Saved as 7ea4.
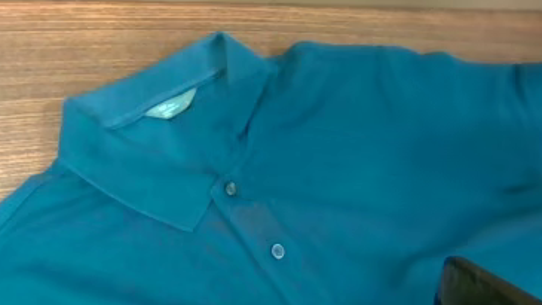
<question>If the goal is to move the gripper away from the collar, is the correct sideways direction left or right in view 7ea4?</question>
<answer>right</answer>
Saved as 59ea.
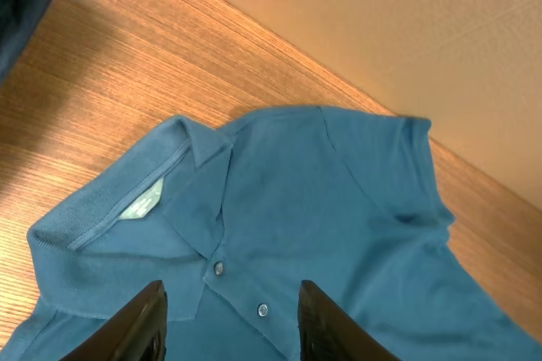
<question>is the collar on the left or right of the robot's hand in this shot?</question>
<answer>left</answer>
